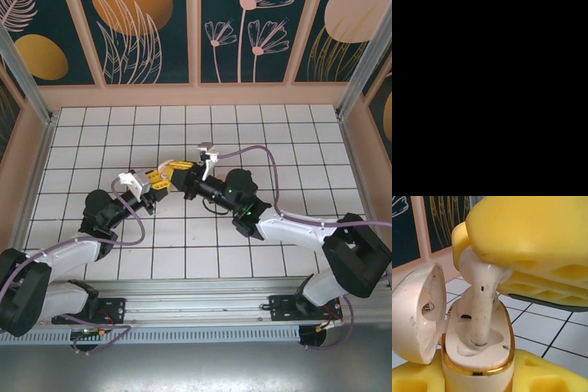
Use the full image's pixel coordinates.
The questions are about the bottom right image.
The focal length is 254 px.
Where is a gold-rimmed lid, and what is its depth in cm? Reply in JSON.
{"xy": [413, 313], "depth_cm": 6.7}
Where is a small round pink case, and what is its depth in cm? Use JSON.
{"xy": [475, 377], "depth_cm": 6.5}
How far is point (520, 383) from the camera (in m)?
0.07
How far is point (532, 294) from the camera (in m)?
0.10
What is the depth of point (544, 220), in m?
0.06
